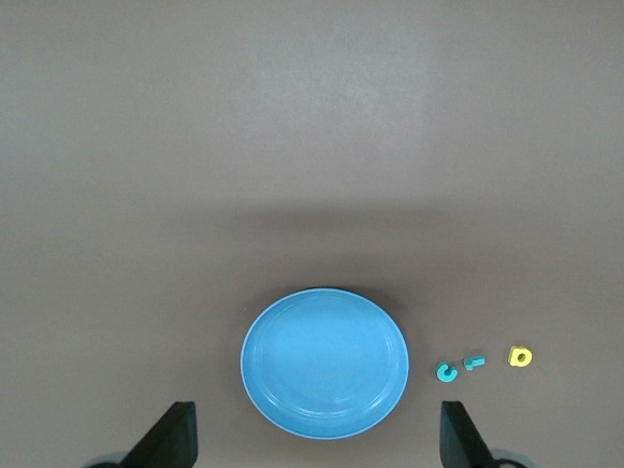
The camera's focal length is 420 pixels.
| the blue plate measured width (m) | 0.195 |
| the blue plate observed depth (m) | 0.510 |
